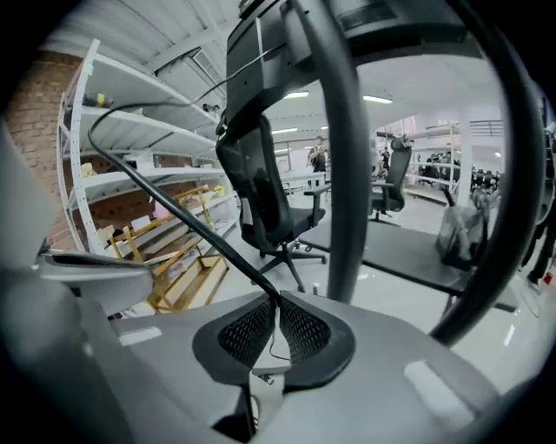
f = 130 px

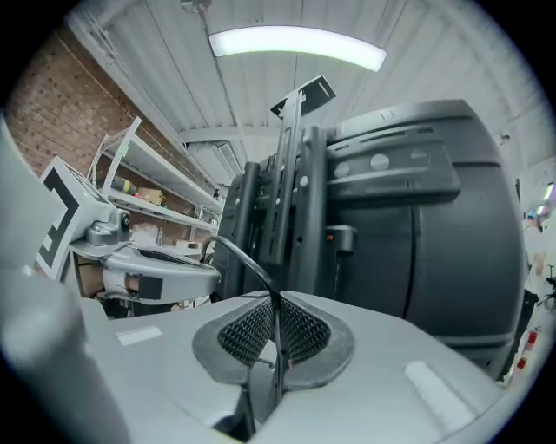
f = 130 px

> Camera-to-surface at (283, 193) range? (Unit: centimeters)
29
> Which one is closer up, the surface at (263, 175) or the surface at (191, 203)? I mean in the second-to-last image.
surface at (263, 175)
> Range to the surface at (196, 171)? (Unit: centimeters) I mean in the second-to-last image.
123
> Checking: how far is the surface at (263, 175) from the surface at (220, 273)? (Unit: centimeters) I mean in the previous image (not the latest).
89
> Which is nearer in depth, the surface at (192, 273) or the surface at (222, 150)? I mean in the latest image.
surface at (192, 273)
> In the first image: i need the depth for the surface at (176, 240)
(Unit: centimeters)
92
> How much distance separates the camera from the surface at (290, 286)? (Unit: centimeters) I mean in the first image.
95
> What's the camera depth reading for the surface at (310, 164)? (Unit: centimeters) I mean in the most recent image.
20
